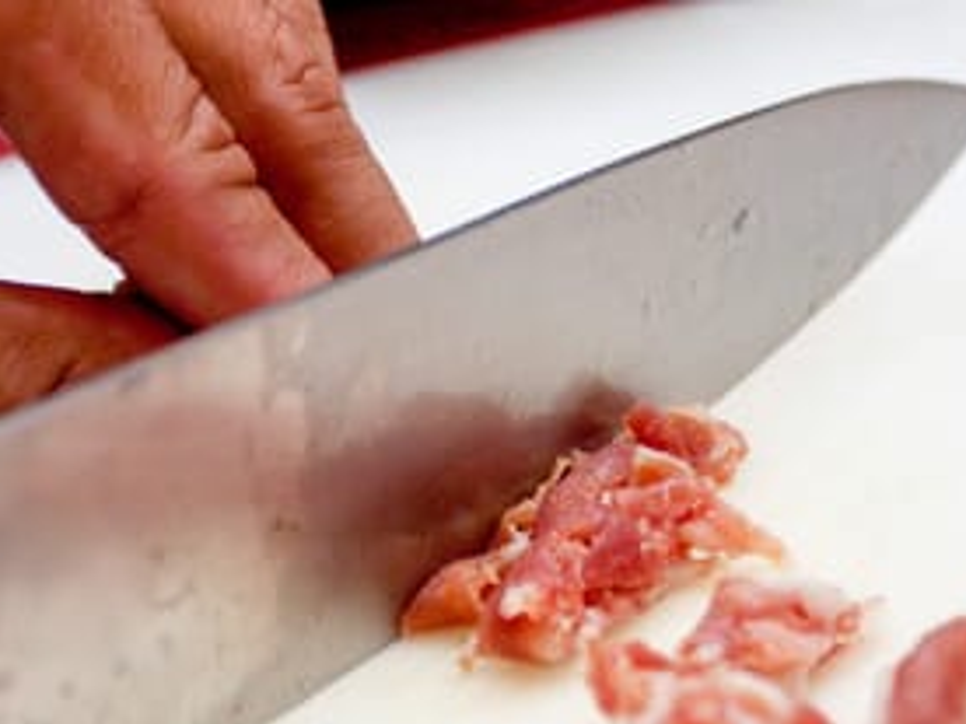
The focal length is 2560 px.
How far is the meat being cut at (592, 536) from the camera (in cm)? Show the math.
Endpoints: (402, 616), (746, 450)
True size ~ 4.5 cm
Apparent size = sqrt((746 - 402)**2 + (616 - 450)**2) = 382 px
Distance = focal length * true size / apparent size = 2560 * 4.5 / 382 = 30.2 cm
